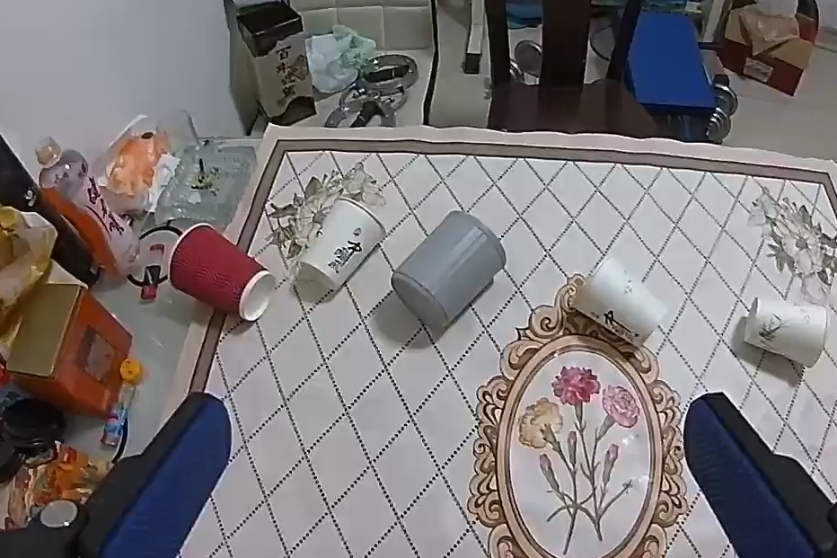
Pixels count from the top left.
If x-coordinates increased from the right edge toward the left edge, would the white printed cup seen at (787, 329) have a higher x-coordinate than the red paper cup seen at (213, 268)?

no

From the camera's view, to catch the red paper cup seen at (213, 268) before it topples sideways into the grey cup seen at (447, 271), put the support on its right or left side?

right

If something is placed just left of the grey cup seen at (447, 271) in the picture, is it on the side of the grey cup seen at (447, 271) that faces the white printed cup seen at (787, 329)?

no

